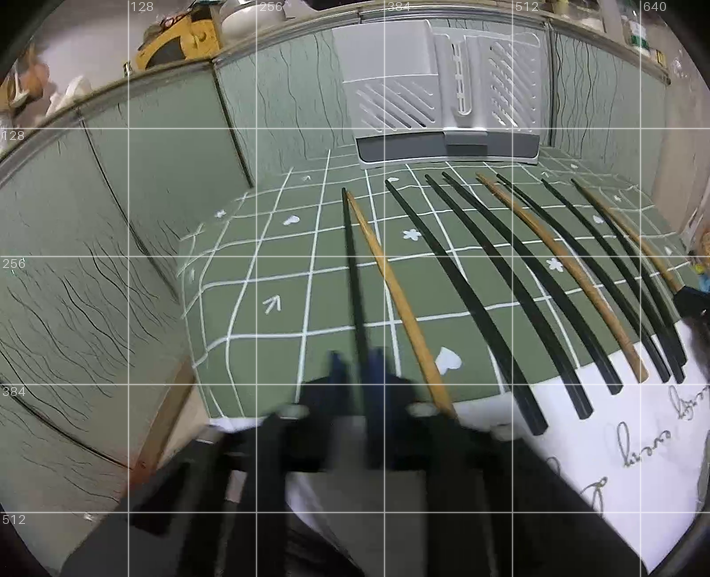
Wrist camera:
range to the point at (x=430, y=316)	14.4 cm
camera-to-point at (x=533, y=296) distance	13.8 cm
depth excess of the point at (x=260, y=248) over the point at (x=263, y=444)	14.8 cm
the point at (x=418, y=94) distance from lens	23.1 cm
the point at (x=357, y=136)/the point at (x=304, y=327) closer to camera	the point at (x=304, y=327)
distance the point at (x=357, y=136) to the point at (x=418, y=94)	8.6 cm
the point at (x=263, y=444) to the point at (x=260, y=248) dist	17.6 cm
